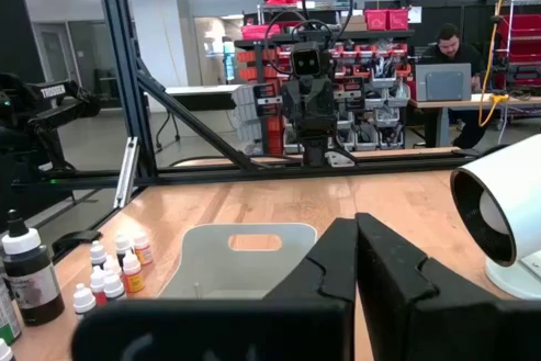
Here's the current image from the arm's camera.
is the white cap at [85, 301] on the right or left of the robot hand in this shot? -> Left.
If the gripper were moved 8.3 centimetres forward, would its fingertips stop short of the white cap at [85, 301]? Yes or no? -> Yes.
Determine whether the gripper fingers lie to the left or right of the bottle at [29, 268] in image coordinates. -> Right.
Should the gripper be moved down or up in the picture so that it moves away from the bottle at [29, 268]? -> Up.
